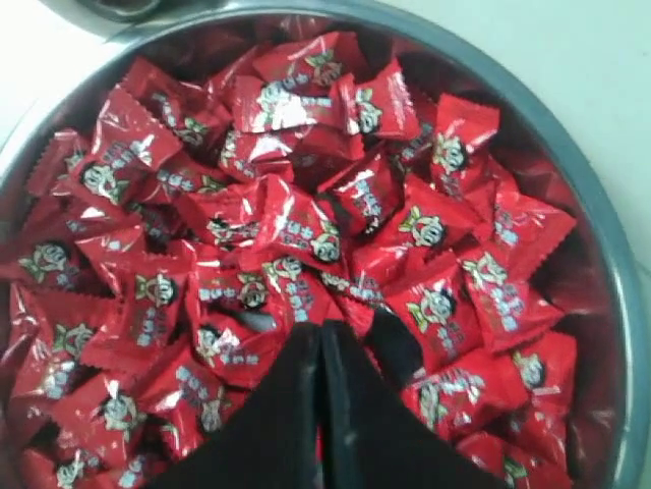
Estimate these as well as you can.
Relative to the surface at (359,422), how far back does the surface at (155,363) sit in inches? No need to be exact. about 4 inches
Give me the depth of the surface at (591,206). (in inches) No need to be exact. about 6 inches
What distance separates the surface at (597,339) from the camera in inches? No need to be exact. about 6 inches
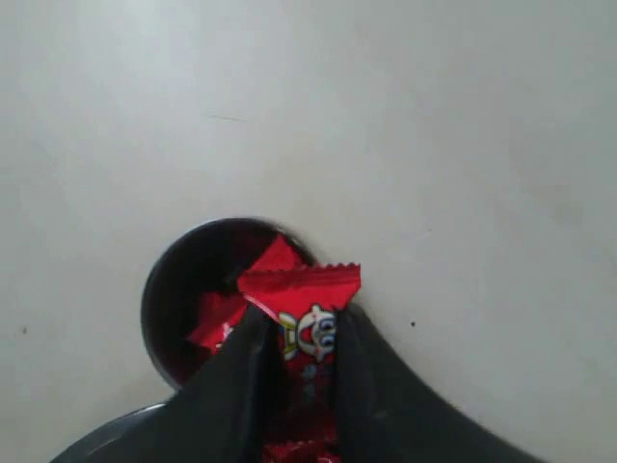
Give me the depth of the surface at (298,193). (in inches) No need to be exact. about 10 inches
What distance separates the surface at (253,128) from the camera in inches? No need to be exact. about 10 inches
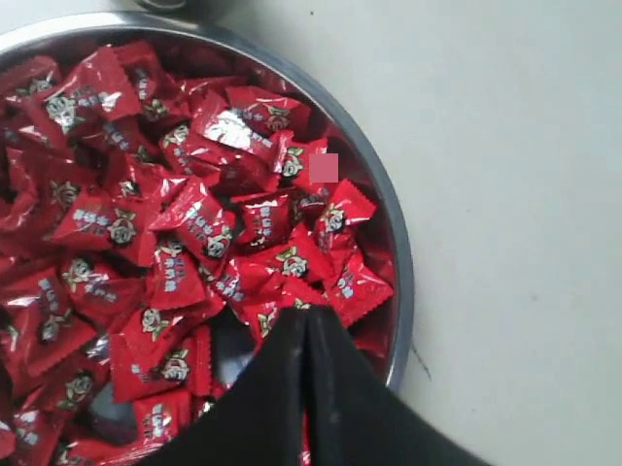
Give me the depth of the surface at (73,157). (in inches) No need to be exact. about 8 inches
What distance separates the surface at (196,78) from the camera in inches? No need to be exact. about 9 inches
